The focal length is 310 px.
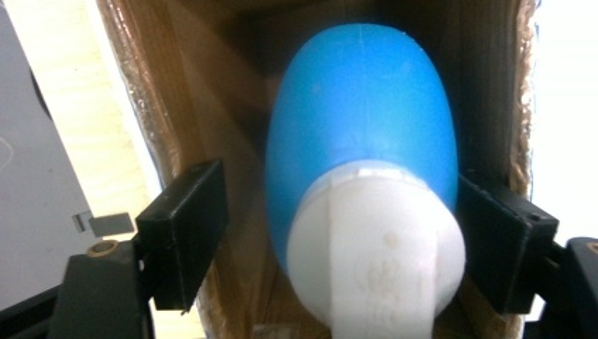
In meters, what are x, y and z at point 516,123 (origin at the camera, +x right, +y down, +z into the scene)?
(0.053, -0.011, 0.074)

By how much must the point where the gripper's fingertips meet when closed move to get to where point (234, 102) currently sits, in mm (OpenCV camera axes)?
(-41, -41, 38)

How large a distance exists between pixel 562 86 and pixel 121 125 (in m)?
0.354

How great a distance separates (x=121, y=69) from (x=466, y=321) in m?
0.137

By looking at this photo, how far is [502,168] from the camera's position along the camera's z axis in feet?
0.229

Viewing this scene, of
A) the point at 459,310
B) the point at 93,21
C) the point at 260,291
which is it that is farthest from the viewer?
the point at 93,21

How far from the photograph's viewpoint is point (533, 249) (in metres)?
0.063

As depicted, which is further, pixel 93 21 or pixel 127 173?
pixel 127 173

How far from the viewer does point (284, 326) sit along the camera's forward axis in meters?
0.125

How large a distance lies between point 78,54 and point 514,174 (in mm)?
322

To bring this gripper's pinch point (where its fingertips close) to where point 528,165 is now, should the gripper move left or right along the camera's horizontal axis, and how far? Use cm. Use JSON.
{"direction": "right", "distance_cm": 4.5}

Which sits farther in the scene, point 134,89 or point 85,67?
point 85,67

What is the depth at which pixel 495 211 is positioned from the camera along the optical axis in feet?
0.224

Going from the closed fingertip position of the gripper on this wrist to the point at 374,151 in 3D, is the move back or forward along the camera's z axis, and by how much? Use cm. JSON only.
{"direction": "back", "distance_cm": 4.6}

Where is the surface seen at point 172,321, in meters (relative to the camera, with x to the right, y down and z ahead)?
(-0.138, 0.165, 0.331)

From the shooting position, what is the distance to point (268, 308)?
135 mm

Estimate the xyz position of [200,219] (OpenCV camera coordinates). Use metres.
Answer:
(-0.025, 0.012, 0.076)

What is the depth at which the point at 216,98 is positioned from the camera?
12.9cm

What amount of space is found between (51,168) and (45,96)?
3.253ft

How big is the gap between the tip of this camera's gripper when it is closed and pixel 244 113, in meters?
0.076

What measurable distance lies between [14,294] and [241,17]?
162.3cm

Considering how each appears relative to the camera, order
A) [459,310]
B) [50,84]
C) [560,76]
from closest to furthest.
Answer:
[459,310], [560,76], [50,84]

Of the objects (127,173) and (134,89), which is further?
(127,173)

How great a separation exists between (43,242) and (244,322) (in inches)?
54.96

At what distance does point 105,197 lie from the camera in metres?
0.302

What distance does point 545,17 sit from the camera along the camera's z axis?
0.207 m

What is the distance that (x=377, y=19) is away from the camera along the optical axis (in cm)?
20.9
